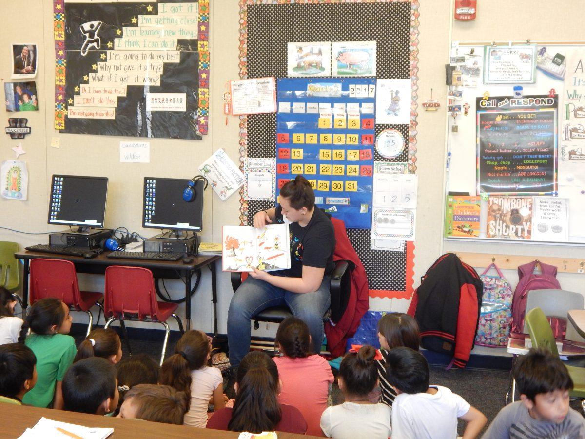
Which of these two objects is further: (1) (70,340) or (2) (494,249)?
(2) (494,249)

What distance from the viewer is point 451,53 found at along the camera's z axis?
340 centimetres

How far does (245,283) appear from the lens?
126 inches

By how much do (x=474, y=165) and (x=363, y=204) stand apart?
771 millimetres

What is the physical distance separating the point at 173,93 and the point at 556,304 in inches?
113

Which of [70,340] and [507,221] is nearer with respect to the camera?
[70,340]

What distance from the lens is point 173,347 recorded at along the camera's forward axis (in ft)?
12.4

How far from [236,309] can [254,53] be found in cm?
179

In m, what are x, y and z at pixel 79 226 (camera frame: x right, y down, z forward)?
(-1.50, 0.05, 3.68)

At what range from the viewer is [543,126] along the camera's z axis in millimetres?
3352

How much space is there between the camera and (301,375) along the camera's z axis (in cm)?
213

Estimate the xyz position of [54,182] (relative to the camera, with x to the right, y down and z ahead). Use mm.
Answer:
(-1706, -264, 3732)

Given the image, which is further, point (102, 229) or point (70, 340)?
point (102, 229)

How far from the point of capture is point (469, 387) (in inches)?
128

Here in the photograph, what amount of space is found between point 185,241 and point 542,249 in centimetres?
236

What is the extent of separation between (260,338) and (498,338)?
1.65 m

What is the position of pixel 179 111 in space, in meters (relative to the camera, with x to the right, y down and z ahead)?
(-0.81, -0.78, 3.75)

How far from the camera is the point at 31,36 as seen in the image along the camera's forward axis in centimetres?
392

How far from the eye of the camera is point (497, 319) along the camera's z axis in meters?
3.41

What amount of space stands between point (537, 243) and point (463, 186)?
0.61 m

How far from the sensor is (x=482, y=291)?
11.2 feet
